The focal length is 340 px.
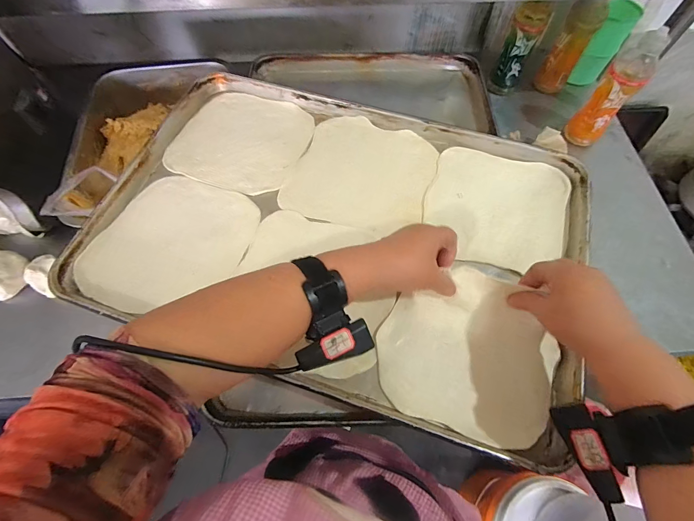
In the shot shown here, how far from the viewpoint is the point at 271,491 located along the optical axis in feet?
0.821

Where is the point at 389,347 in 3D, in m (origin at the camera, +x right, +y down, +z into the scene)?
(0.049, 0.099, 0.384)

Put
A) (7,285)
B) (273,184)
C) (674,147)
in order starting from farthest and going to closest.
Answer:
(674,147) → (7,285) → (273,184)

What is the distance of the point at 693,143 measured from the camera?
1268 millimetres

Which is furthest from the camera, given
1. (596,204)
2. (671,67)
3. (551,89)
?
(671,67)

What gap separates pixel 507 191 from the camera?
47.2cm

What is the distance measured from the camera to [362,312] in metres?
0.390

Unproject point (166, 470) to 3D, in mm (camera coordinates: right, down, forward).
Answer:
(-119, 139, 224)

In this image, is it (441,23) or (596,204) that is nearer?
(596,204)

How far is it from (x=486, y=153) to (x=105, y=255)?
541mm

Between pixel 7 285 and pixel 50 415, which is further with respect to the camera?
pixel 7 285

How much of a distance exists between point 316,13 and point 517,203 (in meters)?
0.715

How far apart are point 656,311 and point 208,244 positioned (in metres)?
0.726

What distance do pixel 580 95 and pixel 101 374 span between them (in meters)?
1.066

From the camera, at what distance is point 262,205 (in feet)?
1.534

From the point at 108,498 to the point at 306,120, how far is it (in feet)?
1.638

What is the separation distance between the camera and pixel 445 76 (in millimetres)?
606

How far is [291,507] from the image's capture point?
23.6 centimetres

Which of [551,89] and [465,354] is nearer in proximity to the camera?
[465,354]

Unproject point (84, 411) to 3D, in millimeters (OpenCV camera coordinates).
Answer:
(-151, 87, 195)

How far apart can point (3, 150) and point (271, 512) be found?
693mm

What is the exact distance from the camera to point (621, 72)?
0.632 m

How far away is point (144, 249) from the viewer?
1.410ft
